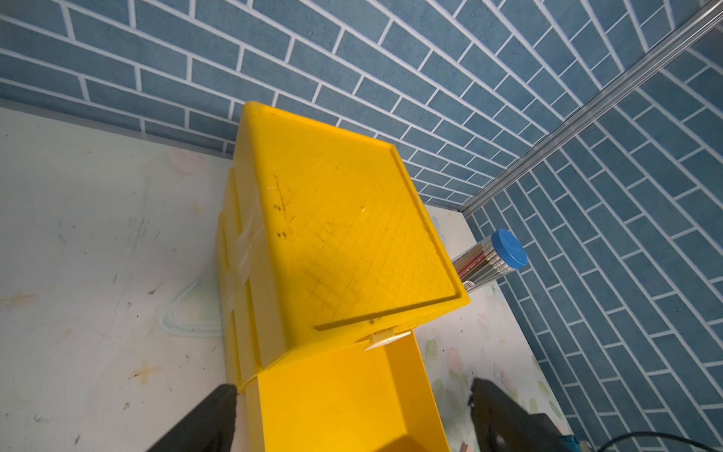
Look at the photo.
Operator: Estimate depth: the surface at [635, 388].
Robot: about 0.55 metres
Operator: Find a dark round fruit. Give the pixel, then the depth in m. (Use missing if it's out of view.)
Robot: missing
Operator: Is the surface at [75, 388] more in the foreground than the blue cap? Answer yes or no. (Use missing if it's out of view.)
Robot: yes
